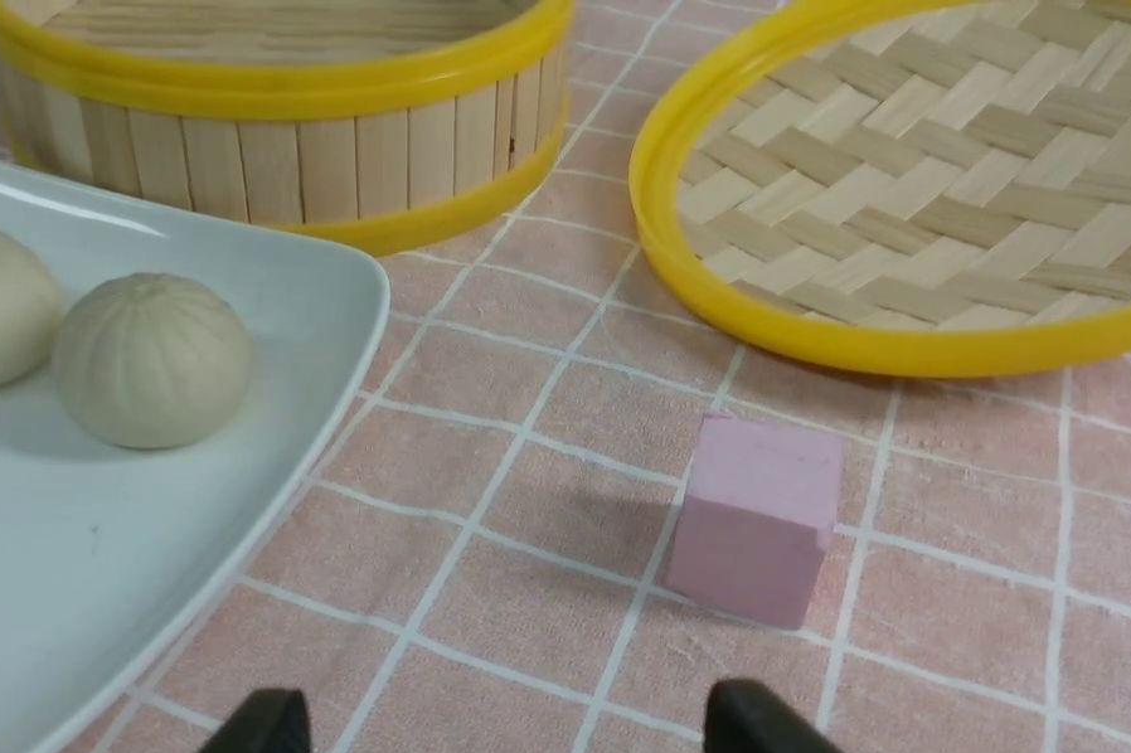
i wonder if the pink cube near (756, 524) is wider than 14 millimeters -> yes
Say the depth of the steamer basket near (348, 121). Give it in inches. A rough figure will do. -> 15 inches
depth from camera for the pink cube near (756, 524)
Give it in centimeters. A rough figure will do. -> 27 centimeters
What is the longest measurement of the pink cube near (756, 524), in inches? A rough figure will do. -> 2 inches
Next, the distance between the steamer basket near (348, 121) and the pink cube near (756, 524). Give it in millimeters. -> 194 millimeters
